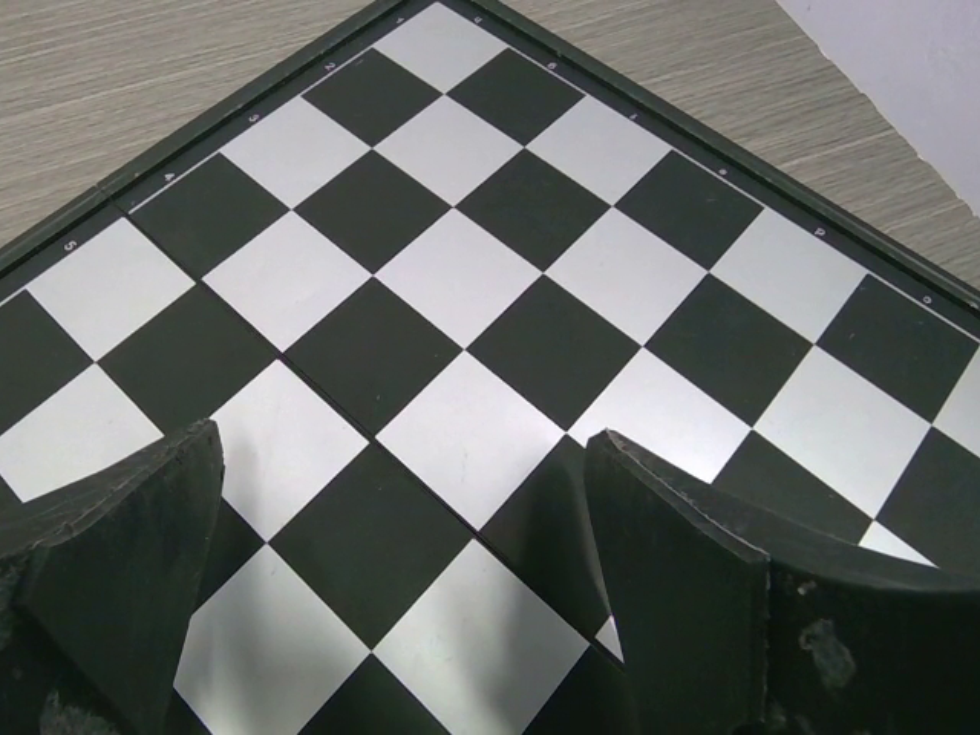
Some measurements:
Question: After a 5 cm push forward along its pointing axis, is the end effector still shy of the chessboard located at (444, 264)? Return a boolean.
Answer: True

